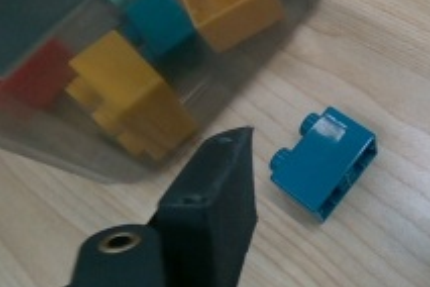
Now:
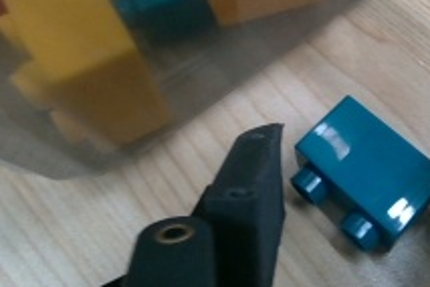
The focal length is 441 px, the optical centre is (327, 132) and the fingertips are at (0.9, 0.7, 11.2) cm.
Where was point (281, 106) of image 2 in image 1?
[272, 100]
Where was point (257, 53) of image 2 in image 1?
[246, 66]
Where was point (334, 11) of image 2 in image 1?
[295, 22]
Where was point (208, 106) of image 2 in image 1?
[220, 111]
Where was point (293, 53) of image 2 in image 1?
[273, 60]
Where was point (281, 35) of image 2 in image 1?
[261, 49]
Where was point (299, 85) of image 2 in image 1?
[282, 82]
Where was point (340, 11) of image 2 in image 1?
[300, 21]
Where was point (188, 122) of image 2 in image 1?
[209, 126]
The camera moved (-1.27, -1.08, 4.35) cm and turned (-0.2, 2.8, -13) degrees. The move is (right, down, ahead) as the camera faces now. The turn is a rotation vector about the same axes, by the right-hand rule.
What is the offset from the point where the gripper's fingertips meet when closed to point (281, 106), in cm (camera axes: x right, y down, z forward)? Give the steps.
Same point in image 1: (272, 100)
Lens distortion: small
Without the rotation = (272, 100) rotated by (0.2, -2.8, 13) degrees = (259, 84)
Disparity in x = 259 − 281 = -22 px
Pixels from centre = 259 − 327 = -68 px
Depth = (focal length × move right − pixels from centre × move ahead) ÷ disparity = (441 × (-1.27) − (-68) × 4.35) ÷ (-22) = (-560.07 − (-295.8)) ÷ (-22) = -264.27 ÷ (-22) = 12.0 cm
Right of the camera = (x − centre x) × depth ÷ focal length = (281 − 327) × 12.0 ÷ 441 = -1.3 cm
Down from the camera = (y − centre y) × depth ÷ focal length = (106 − 132) × 12.0 ÷ 441 = -0.7 cm
From the fingertips = (right, down, depth) − fingertips = (-1.3, -0.7, 12.0) − (0.9, 0.7, 11.2) = (-2.2, -1.4, 0.8) cm
Would the fingertips close on that exact spot? maybe
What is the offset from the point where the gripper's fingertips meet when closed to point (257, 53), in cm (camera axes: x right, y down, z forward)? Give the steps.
Same point in image 1: (246, 66)
Lens distortion: small
Without the rotation = (246, 66) rotated by (0.2, -2.8, 13) degrees = (241, 45)
Disparity in x = 241 − 257 = -16 px
Pixels from centre = 241 − 327 = -86 px
Depth = (focal length × move right − pixels from centre × move ahead) ÷ disparity = (441 × (-1.27) − (-86) × 4.35) ÷ (-16) = (-560.07 − (-374.1)) ÷ (-16) = -185.97 ÷ (-16) = 11.6 cm
Right of the camera = (x − centre x) × depth ÷ focal length = (257 − 327) × 11.6 ÷ 441 = -1.8 cm
Down from the camera = (y − centre y) × depth ÷ focal length = (53 − 132) × 11.6 ÷ 441 = -2.1 cm
From the fingertips = (right, down, depth) − fingertips = (-1.8, -2.1, 11.6) − (0.9, 0.7, 11.2) = (-2.7, -2.8, 0.4) cm
Would the fingertips close on that exact spot? no
